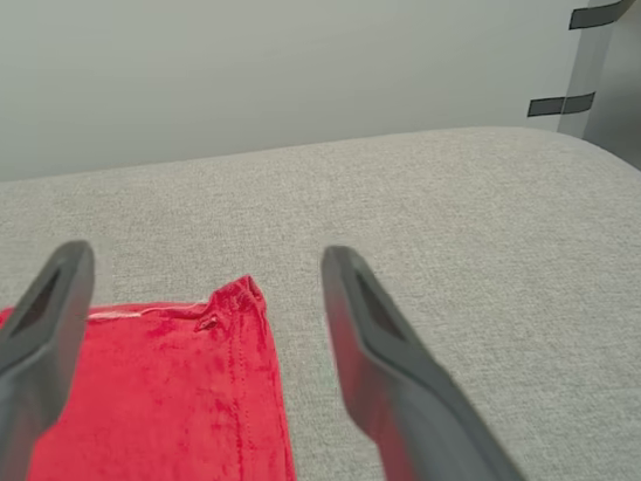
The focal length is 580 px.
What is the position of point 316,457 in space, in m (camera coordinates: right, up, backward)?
(-0.003, -0.085, -0.236)

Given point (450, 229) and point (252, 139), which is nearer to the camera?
point (450, 229)

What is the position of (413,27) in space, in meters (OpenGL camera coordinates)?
(0.091, 0.215, -0.602)

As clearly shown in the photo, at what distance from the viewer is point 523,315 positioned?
1.013 feet

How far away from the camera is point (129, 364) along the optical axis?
10.22 inches

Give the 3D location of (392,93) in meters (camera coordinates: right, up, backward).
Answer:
(0.075, 0.159, -0.644)

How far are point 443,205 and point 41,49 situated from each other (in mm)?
437

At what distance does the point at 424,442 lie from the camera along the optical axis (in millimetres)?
75

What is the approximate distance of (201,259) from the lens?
0.329 m

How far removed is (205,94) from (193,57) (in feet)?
0.140

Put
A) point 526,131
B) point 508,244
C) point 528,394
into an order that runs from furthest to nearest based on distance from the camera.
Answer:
1. point 526,131
2. point 508,244
3. point 528,394

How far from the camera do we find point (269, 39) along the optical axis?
1.918 feet

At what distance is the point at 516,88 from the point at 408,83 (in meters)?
0.114

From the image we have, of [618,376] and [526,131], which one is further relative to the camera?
[526,131]

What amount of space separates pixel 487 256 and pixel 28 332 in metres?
0.298

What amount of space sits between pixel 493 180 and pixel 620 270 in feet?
0.330

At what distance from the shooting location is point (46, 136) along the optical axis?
0.613 m

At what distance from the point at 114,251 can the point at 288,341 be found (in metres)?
0.126

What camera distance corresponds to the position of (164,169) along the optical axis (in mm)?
432

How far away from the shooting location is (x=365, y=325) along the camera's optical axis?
0.294 ft

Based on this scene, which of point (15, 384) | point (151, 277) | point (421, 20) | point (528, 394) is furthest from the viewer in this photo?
point (421, 20)

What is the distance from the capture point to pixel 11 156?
0.621 metres
